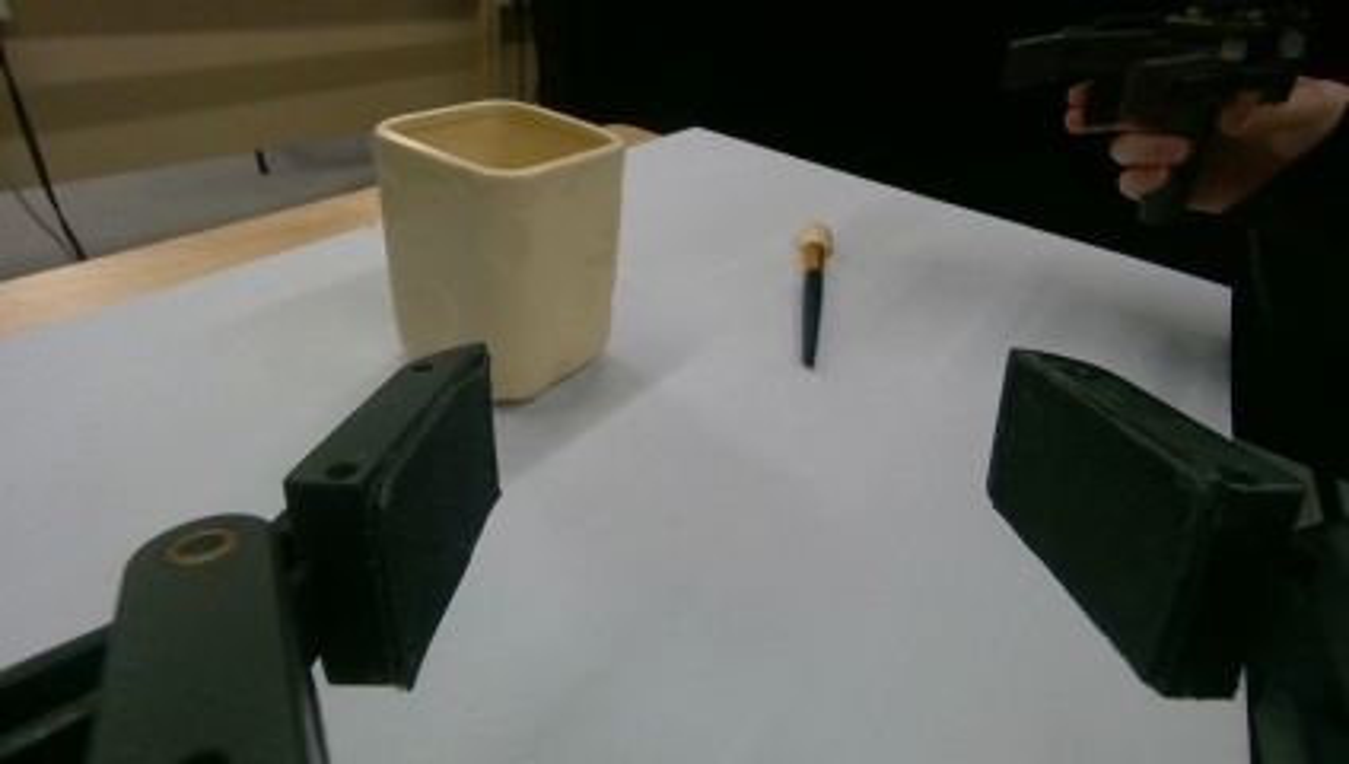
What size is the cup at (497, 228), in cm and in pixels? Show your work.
Actual size ≈ 14.2 cm
Edges: (497, 100), (497, 399)
Size in pixels = 399 - 100 = 299 px
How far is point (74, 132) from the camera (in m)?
1.262
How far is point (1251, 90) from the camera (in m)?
0.319
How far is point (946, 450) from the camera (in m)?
0.331
